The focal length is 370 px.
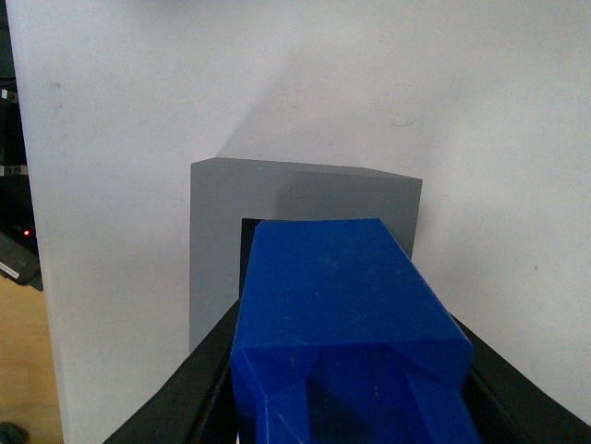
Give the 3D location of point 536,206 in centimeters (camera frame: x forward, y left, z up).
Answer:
(23.7, -15.7, 1.3)

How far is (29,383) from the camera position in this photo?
1.022 m

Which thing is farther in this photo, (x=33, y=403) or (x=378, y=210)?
(x=33, y=403)

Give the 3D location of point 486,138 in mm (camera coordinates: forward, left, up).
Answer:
(223, -116, 54)

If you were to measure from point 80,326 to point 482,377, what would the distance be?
0.730ft

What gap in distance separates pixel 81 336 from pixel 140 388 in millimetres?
49

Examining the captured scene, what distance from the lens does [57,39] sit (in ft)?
0.624

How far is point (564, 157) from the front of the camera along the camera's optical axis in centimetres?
23.3

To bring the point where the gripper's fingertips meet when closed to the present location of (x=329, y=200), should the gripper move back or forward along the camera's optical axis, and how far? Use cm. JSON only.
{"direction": "forward", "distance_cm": 3.4}

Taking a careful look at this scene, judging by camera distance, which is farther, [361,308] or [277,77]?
[277,77]

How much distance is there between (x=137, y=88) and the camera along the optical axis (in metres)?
0.198

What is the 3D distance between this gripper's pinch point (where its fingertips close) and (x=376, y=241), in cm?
2.3

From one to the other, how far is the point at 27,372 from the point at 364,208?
124.4cm

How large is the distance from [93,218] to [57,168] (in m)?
0.033

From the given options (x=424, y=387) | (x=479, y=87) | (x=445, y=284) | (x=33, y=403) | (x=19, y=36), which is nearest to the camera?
(x=424, y=387)

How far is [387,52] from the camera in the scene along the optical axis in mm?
208

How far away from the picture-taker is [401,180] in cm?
13.4

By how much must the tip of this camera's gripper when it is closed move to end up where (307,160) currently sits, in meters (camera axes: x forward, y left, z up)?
(0.113, 0.001, 0.061)

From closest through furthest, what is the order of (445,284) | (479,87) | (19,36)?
(19,36)
(479,87)
(445,284)

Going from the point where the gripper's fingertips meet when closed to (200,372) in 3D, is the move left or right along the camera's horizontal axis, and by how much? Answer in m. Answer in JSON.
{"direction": "left", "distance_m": 0.025}

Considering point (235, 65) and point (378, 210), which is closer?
point (378, 210)

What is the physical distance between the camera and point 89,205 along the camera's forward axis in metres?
0.206

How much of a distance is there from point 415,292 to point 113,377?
218 millimetres

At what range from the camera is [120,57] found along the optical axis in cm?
19.5

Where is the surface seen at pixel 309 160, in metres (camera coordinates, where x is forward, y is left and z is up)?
(0.213, -0.008, 0.038)

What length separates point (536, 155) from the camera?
23.0 centimetres

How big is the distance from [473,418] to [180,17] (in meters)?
0.217
